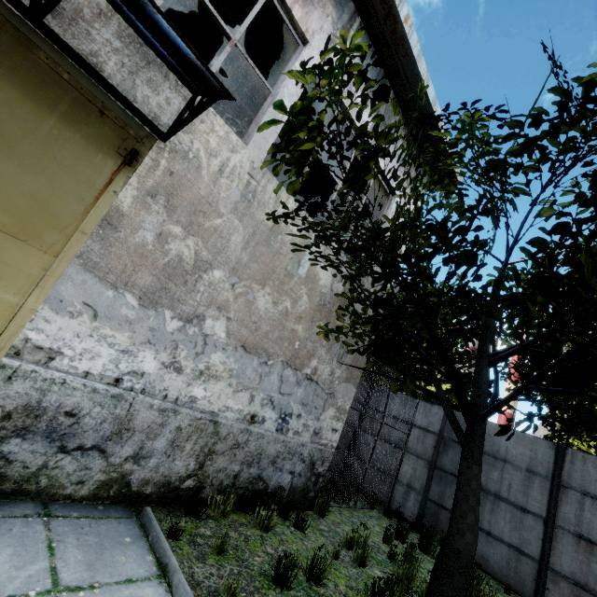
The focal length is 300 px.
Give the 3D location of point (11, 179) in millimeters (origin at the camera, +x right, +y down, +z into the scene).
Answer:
(-2866, -1188, 2982)

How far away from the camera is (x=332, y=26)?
594cm

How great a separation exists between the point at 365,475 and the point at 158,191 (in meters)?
8.77

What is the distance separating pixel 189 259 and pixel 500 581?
10.7m

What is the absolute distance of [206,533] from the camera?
416cm

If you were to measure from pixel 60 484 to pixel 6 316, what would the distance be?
2.05 meters

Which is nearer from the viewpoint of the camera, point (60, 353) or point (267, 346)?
point (60, 353)

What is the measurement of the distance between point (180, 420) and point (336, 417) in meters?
3.88

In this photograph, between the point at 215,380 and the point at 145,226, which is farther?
the point at 215,380

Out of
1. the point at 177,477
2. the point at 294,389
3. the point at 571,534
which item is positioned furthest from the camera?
the point at 571,534

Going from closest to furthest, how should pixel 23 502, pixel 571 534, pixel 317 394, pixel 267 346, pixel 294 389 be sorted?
pixel 23 502 < pixel 267 346 < pixel 294 389 < pixel 317 394 < pixel 571 534

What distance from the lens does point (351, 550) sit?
5.60 metres

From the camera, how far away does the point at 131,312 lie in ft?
12.7

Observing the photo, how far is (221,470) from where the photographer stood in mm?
4992

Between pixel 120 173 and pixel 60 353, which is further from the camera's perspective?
pixel 120 173

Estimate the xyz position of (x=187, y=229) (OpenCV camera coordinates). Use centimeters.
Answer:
(-159, -99, 426)

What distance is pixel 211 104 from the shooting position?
3002mm

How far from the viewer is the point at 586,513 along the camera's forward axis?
23.4 feet

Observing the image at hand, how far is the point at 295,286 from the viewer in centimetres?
581

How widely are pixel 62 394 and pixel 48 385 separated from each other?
18cm

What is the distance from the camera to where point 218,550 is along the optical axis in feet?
12.5

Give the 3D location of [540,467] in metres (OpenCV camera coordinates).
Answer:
(6.45, 4.51, 7.95)

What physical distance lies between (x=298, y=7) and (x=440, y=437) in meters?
11.6
